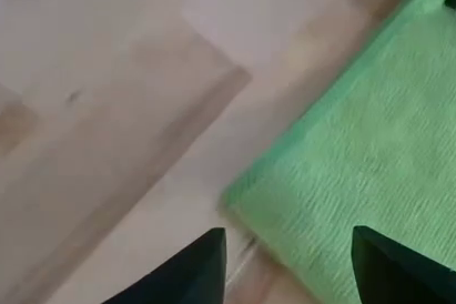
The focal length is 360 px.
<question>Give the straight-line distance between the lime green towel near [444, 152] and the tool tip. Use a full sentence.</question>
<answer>The lime green towel near [444, 152] is located 102 millimeters from the end effector's fingertips.</answer>
